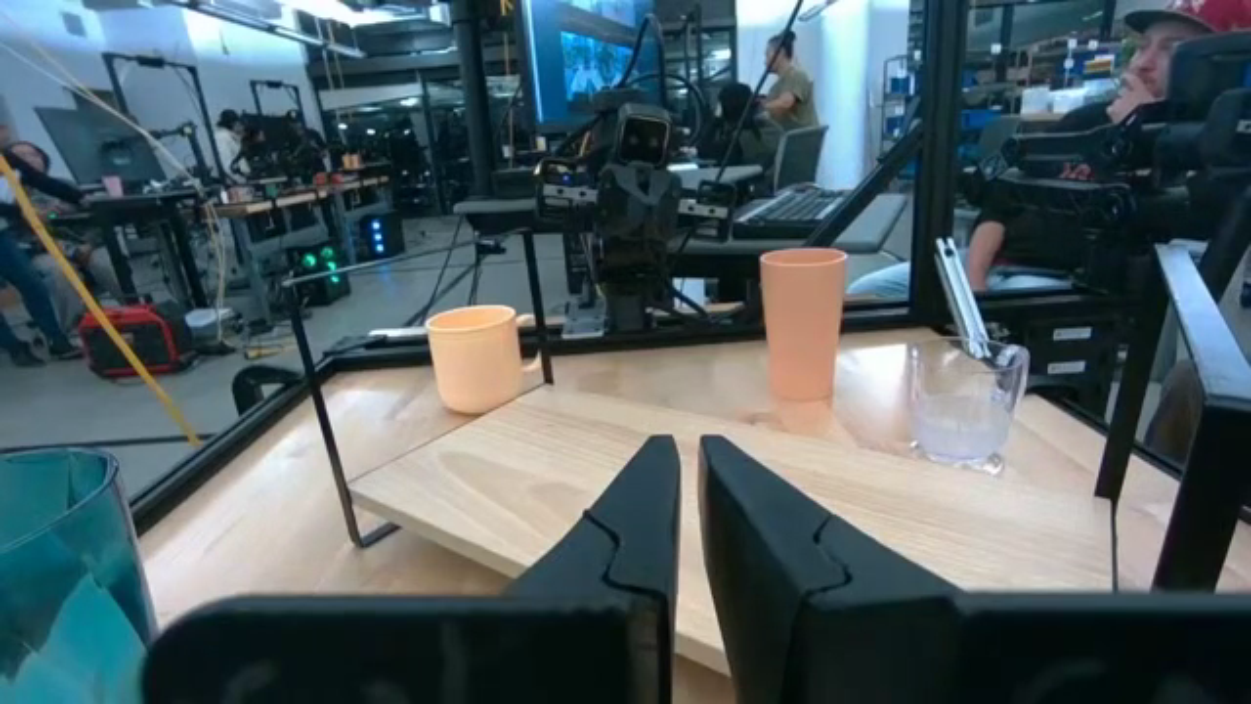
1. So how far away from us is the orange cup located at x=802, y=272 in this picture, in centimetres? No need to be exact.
About 54 centimetres.
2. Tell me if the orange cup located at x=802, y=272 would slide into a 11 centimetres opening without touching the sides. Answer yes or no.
Yes.
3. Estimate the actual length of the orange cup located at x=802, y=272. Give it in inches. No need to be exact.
About 6 inches.
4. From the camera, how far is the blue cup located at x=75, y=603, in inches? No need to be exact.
About 7 inches.
